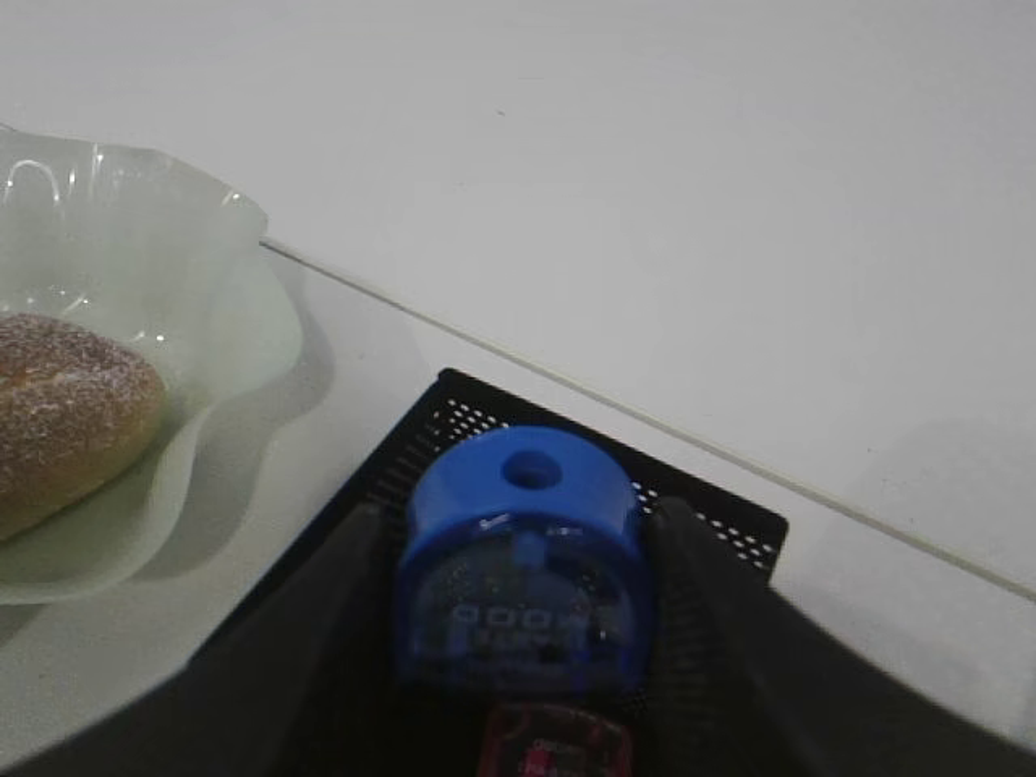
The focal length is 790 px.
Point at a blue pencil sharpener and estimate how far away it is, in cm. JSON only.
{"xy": [523, 578], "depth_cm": 10.0}
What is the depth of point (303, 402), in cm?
29.4
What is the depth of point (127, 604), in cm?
23.6
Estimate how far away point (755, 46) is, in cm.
52.5
